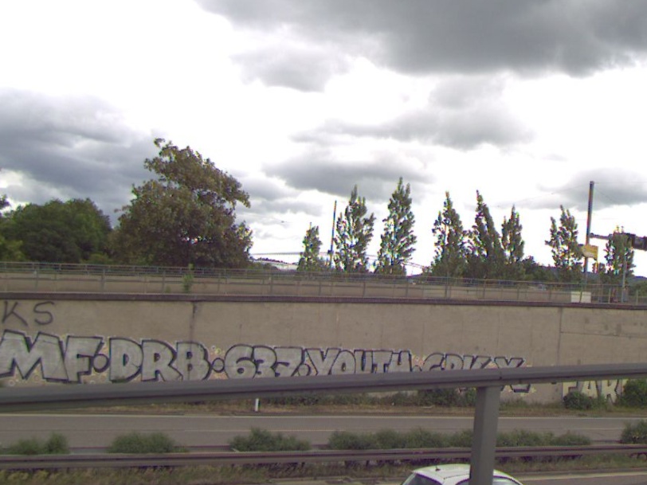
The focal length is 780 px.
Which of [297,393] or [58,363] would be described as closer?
[58,363]

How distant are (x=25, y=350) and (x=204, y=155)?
55.4ft

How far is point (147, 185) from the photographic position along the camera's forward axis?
151 ft

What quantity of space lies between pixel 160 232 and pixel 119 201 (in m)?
2.62

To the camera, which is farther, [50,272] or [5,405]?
[50,272]

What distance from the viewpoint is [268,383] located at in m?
35.8

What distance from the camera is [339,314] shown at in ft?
125

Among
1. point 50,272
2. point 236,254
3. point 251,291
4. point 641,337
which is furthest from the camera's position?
point 641,337

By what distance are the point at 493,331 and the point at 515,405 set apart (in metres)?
4.29

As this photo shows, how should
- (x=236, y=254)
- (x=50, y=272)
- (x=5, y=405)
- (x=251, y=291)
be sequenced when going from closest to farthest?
(x=5, y=405) < (x=251, y=291) < (x=50, y=272) < (x=236, y=254)

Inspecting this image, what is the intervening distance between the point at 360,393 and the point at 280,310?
567 cm

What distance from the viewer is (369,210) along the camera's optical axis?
5868cm

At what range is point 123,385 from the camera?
109ft

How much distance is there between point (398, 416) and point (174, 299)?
35.5 feet

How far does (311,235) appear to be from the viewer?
49.8 m

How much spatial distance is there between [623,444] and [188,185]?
28.8m

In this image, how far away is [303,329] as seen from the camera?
122ft

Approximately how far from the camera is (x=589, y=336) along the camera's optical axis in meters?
46.1

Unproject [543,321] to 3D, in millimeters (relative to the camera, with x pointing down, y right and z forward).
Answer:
(4381, 12768, 44388)

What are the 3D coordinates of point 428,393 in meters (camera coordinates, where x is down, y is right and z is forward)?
(7.42, 5.38, 39.47)

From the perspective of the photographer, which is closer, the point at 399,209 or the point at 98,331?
the point at 98,331

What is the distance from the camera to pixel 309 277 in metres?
44.6

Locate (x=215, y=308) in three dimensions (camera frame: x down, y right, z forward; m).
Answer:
(2.85, -4.74, 35.19)
